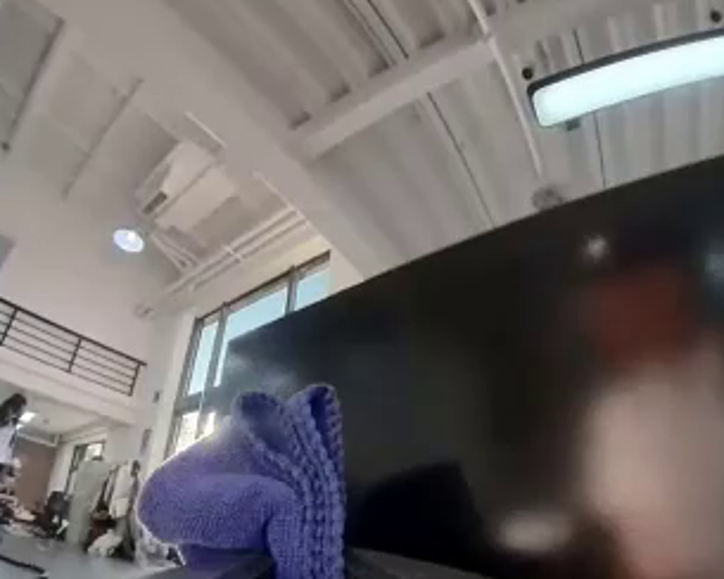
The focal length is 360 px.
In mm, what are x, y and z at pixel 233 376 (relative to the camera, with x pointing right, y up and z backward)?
(-94, -62, -246)

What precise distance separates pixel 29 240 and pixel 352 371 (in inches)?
285.58

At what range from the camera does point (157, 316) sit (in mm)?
6576

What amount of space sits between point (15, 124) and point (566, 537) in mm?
7613

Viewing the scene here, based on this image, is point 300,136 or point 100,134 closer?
point 300,136

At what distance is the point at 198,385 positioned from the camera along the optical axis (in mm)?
5416

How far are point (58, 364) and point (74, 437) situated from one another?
2360mm

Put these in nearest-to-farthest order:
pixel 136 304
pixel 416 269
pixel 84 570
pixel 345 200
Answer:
pixel 416 269, pixel 345 200, pixel 84 570, pixel 136 304

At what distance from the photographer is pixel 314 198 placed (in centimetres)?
192.7

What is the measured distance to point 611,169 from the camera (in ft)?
6.584

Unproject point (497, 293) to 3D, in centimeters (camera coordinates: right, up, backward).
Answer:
(6.3, 0.0, -16.7)

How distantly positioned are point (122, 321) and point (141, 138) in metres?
3.288

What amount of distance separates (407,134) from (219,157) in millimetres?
3828

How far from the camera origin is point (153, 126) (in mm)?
4795

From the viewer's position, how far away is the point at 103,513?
4101 millimetres

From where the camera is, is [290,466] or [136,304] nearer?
[290,466]

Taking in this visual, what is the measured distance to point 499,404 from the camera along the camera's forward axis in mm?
137

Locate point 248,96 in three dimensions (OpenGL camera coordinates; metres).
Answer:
(-0.502, 0.930, -1.603)

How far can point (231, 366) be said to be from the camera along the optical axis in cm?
25.3

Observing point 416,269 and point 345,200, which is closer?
point 416,269

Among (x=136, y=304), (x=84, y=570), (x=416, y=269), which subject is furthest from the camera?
(x=136, y=304)

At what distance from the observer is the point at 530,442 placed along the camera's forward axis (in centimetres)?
12.2

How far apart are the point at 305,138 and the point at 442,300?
174.8cm
